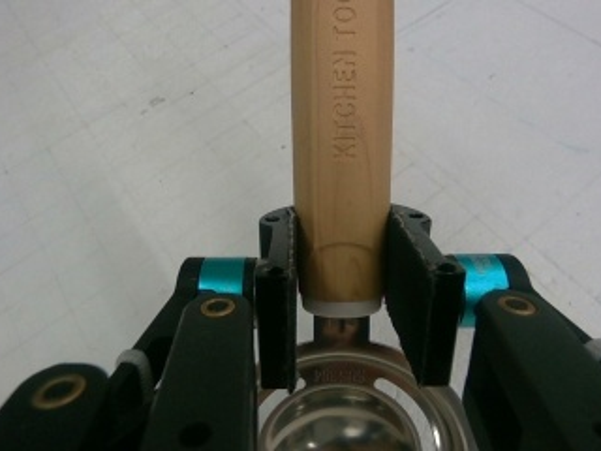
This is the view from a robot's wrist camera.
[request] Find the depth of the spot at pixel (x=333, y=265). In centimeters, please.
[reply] 9.5 centimeters.
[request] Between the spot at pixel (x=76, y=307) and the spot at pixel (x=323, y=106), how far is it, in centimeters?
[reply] 14.4 centimeters.
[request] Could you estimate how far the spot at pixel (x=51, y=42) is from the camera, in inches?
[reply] 10.3 inches.
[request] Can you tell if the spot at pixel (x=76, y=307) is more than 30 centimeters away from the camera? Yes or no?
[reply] No.
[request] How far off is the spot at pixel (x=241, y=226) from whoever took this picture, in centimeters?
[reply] 18.4 centimeters.
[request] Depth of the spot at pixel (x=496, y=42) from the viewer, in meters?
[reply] 0.224 meters.
